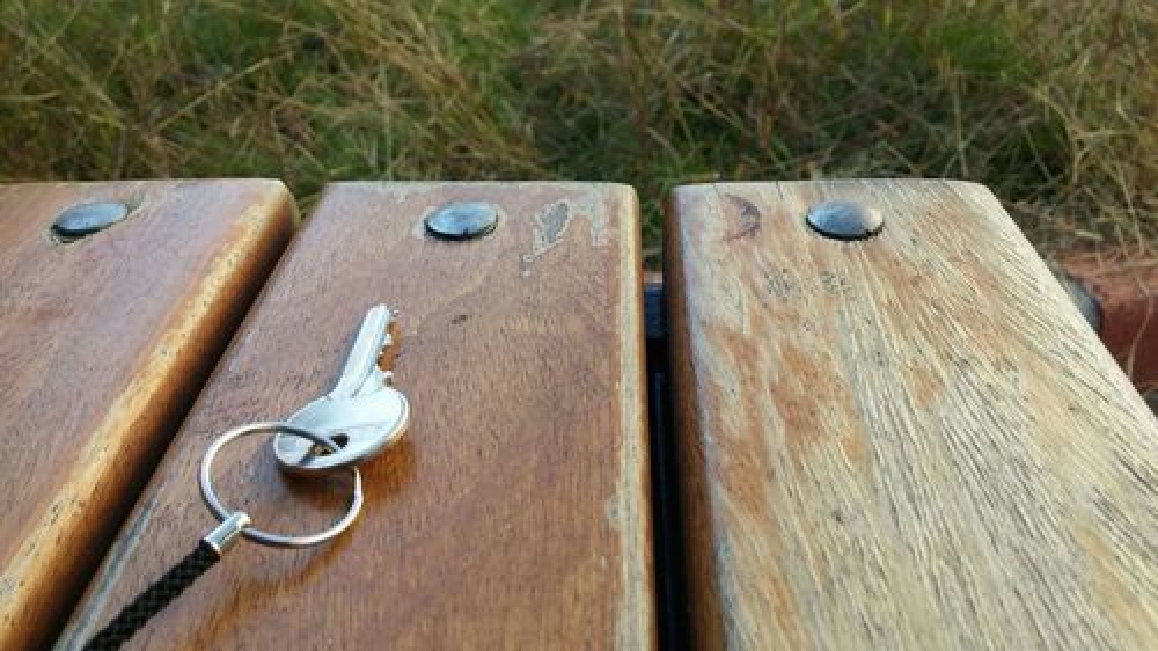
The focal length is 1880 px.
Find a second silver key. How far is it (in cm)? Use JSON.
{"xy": [350, 408], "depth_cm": 38.2}
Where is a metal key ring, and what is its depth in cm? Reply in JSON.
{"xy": [265, 534], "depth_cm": 35.1}
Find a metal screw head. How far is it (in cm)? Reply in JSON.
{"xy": [844, 221], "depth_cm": 46.4}
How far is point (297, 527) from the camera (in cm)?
35.9
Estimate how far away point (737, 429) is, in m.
0.384
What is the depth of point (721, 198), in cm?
48.3
